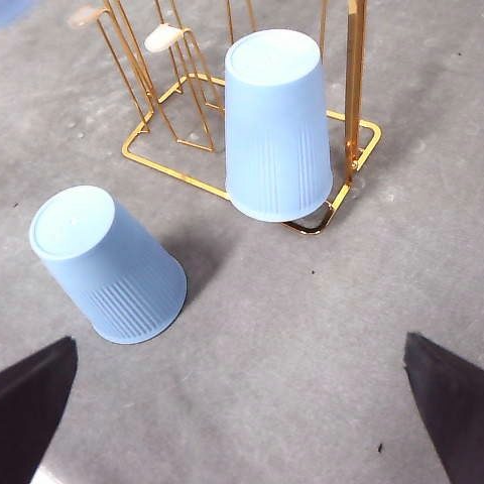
Input: Looking at the gripper, is the blue cup @ x=110, y=266 off to its left or its right? Answer in a sentence.
Output: Horizontally, the blue cup @ x=110, y=266 is offset from the gripper to the left.
Input: How far forward until the jaws are level with the blue cup @ x=110, y=266? Answer in a sentence.
Output: The forward offset of the blue cup @ x=110, y=266 from the gripper's fingertips along the gripper's pointing direction is 15.1 cm.
